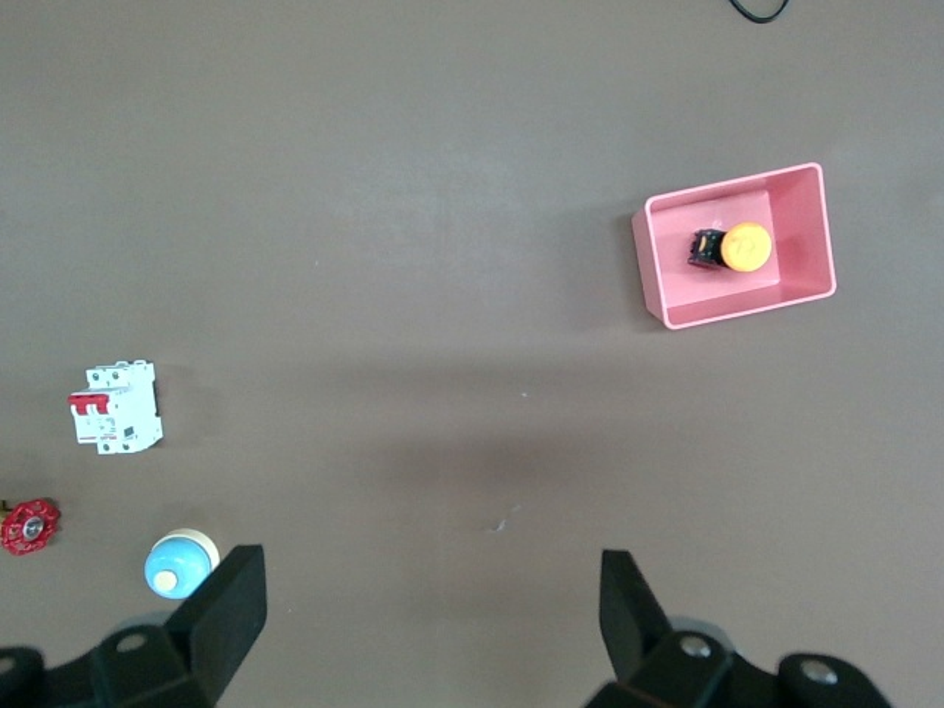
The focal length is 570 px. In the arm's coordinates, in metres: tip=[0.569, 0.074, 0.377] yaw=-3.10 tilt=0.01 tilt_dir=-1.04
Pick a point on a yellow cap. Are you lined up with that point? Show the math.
Yellow cap: pixel (745, 244)
Going straight down, the gripper lands at: (461, 374)
Gap right in the picture: about 0.227 m
Gap up in the picture: about 0.113 m
Picture right, in the arm's axes = (cos(yaw), sin(yaw)) = (cos(-3.10), sin(-3.10)) = (-0.999, -0.042)
Picture up, in the arm's axes = (-sin(yaw), cos(yaw)) = (0.042, -0.999)
Move = gap right * picture right + gap up * picture up = 0.227 * (-0.999, -0.042) + 0.113 * (0.042, -0.999) = (-0.222, -0.122) m
Goal = tip + move = (0.569, 0.074) + (-0.222, -0.122) = (0.347, -0.048) m
Distance to move = sqrt((-0.222)^2 + (-0.122)^2) = 0.253 m
Lined up (within 0.02 m)? 0.253 >= 0.02, so no
